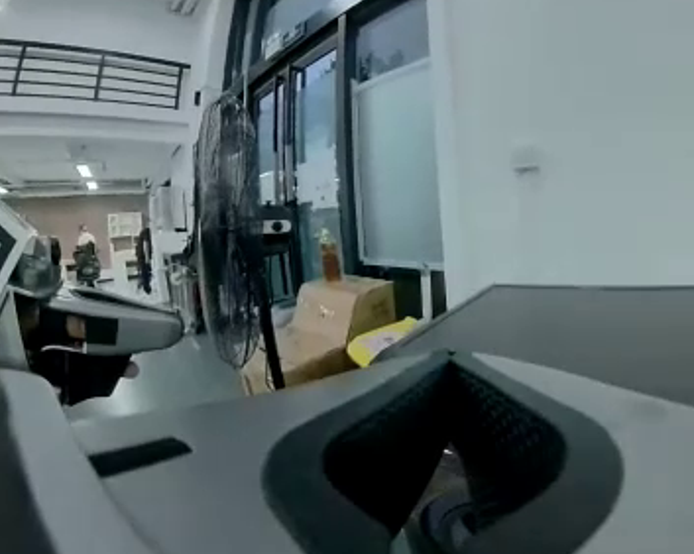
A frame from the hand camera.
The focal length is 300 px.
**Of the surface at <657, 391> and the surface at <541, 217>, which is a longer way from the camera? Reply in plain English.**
Given the surface at <657, 391> and the surface at <541, 217>, the farther one from the lens is the surface at <541, 217>.

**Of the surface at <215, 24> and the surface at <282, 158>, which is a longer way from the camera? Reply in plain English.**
Given the surface at <215, 24> and the surface at <282, 158>, the farther one from the lens is the surface at <215, 24>.

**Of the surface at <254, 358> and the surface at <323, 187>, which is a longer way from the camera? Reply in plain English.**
Given the surface at <254, 358> and the surface at <323, 187>, the farther one from the lens is the surface at <323, 187>.

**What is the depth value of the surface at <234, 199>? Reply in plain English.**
The surface at <234, 199> sits 89 cm from the camera.

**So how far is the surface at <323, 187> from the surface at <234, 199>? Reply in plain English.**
The surface at <234, 199> lies at a distance from the surface at <323, 187> of about 148 cm.

